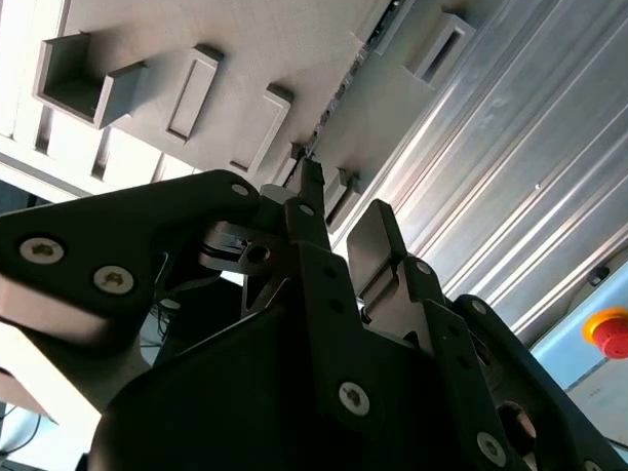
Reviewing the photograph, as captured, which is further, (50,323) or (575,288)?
(575,288)

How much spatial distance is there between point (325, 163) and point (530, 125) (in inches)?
5.27

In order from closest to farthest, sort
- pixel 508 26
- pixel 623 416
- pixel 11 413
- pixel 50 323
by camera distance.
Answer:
1. pixel 50 323
2. pixel 508 26
3. pixel 623 416
4. pixel 11 413

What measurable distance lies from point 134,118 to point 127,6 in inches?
2.55

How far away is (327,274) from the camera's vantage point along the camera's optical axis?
9.5 centimetres

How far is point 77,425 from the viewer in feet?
0.217

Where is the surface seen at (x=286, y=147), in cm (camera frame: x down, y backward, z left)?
(-5.7, -26.4, 1.8)

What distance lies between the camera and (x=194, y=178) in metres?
0.108

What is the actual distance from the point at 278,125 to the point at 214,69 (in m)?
0.048

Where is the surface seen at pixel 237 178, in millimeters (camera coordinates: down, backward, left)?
(-17, -118, 22)

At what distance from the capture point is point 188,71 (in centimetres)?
23.2

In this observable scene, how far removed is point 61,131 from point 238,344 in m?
0.270

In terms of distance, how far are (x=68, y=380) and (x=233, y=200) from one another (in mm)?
58

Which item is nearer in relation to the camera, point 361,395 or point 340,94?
point 361,395

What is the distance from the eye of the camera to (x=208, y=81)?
9.34 inches

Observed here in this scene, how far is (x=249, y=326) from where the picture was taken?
7.9 cm

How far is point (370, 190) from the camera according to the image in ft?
0.946

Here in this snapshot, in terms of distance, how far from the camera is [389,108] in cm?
25.2

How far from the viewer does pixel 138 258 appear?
77 mm

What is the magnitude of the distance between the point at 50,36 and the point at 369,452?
0.944 ft

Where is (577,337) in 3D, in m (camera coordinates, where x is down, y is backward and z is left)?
(0.078, -0.310, -0.201)

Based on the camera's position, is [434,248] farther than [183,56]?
Yes

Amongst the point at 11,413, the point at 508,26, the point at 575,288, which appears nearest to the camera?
the point at 508,26
